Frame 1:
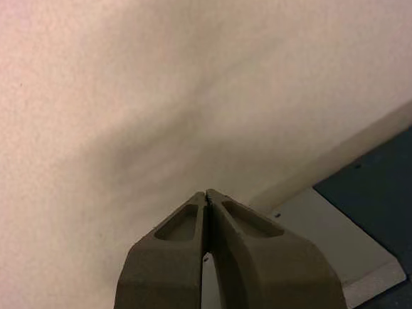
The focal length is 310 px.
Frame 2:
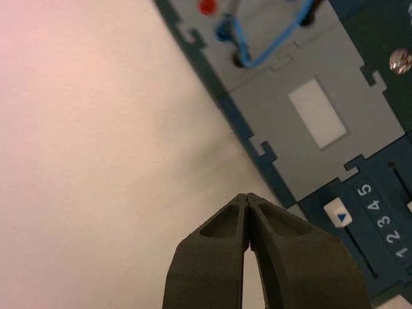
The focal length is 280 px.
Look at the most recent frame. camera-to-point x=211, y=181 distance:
21.2 cm
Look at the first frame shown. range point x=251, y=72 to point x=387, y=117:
9.2 cm
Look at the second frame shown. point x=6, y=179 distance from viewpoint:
22.8 cm
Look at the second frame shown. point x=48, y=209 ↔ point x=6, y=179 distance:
3.9 cm
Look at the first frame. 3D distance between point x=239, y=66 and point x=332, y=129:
7.1 cm
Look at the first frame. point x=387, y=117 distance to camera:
19.9 cm
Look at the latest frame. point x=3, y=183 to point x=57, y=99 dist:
8.0 cm
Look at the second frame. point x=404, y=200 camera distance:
18.8 cm
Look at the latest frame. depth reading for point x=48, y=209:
22.7 cm
